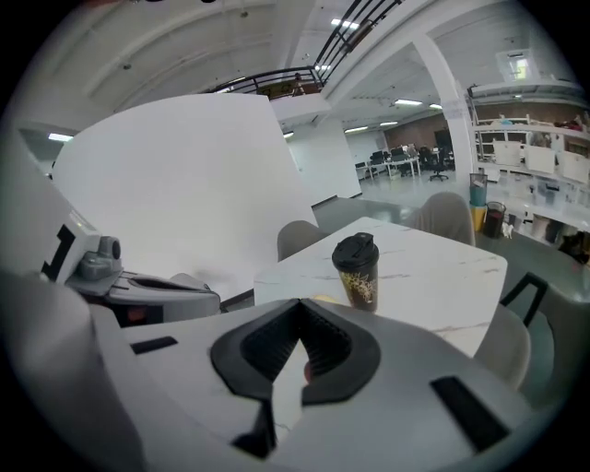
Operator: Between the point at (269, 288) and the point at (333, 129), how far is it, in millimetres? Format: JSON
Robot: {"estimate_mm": 5333}
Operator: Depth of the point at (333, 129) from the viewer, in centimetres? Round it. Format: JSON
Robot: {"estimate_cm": 402}
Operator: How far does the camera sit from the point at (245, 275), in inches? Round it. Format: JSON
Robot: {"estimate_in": 60}
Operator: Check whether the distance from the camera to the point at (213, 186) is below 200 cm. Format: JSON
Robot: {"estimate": true}
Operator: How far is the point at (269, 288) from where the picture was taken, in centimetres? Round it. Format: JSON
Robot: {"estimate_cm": 54}
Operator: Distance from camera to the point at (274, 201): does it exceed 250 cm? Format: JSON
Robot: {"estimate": false}
